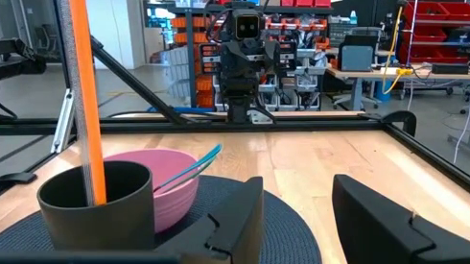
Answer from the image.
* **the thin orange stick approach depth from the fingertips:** 6cm.
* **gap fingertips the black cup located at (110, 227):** 16cm.
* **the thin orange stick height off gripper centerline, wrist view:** 4cm up.
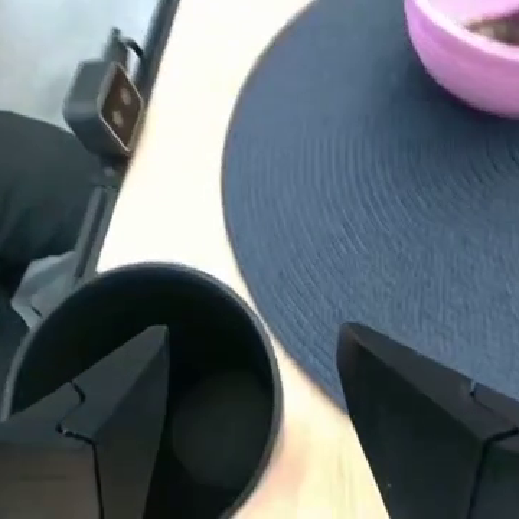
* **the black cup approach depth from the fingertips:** 10cm.
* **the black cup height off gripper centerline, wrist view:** 10cm down.
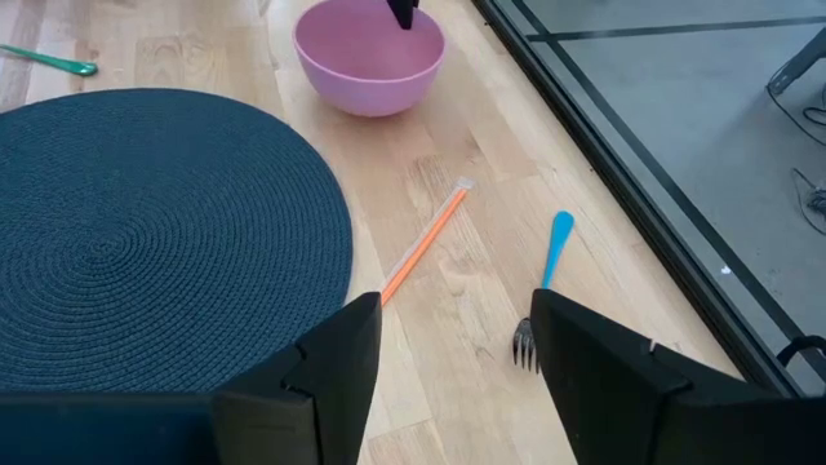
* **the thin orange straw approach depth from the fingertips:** 26cm.
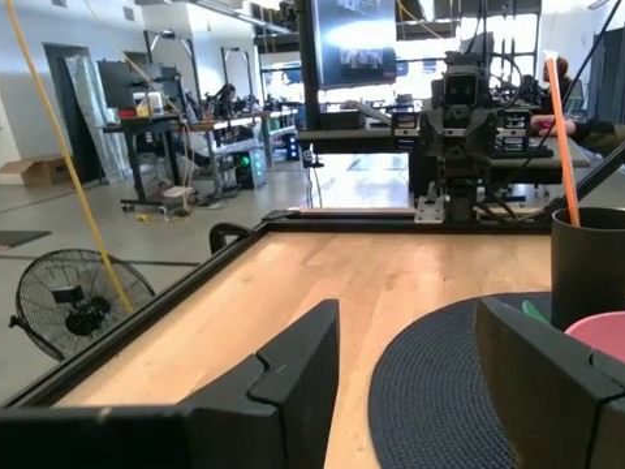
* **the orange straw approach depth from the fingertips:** 28cm.
